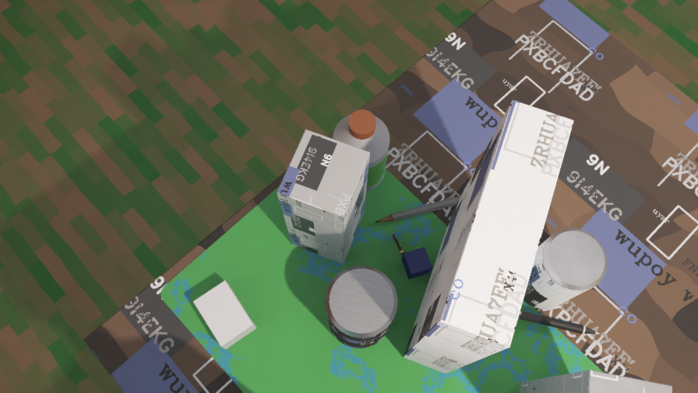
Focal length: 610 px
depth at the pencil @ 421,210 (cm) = 75.6
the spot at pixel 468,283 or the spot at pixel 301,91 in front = spot at pixel 468,283
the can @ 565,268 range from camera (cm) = 61.7
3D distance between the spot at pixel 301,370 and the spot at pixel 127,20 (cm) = 159.4
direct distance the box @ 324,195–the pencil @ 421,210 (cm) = 21.6
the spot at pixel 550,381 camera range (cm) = 59.2
